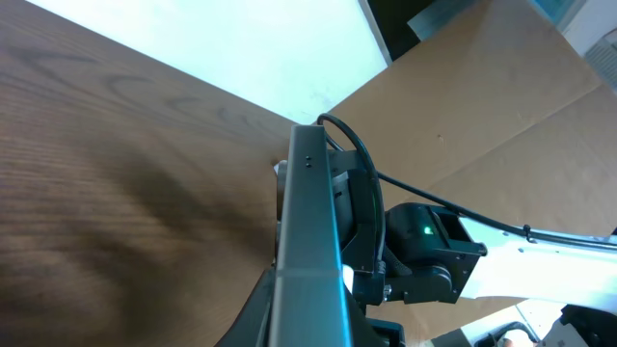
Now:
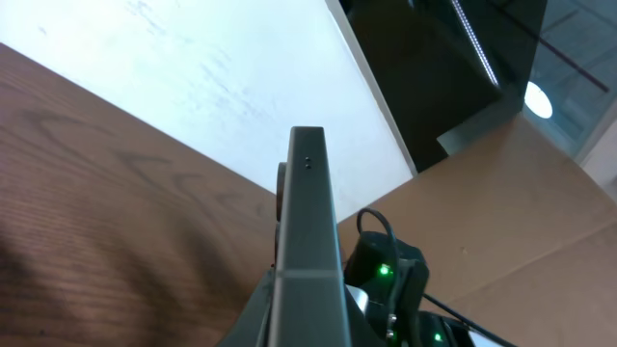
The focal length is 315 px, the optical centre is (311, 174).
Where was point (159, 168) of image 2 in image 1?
[82, 69]
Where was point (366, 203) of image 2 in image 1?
[340, 100]
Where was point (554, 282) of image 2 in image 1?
[525, 158]
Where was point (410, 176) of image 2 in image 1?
[384, 65]
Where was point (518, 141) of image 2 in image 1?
[500, 13]
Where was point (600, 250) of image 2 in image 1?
[571, 122]
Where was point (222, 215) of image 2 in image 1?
[177, 122]
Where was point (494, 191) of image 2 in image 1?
[472, 72]
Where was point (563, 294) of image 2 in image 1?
[532, 168]
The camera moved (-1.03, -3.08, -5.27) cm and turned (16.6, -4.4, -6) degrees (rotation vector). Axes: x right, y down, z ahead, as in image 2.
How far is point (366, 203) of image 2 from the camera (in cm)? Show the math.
Same point in image 1: (340, 100)
Lens distortion: small
Without the rotation = (340, 100) rotated by (-16.6, 4.4, 6) degrees = (367, 197)
Parallax in y = 197 - 203 = -6 px, too small to triangulate
Estimated depth ≈ 118.7 cm
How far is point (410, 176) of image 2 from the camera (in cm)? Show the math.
Same point in image 1: (384, 65)
Lens distortion: small
Without the rotation = (384, 65) rotated by (-16.6, 4.4, 6) degrees = (412, 168)
Parallax in y = 168 - 176 = -8 px, too small to triangulate
Estimated depth ≈ 115.8 cm
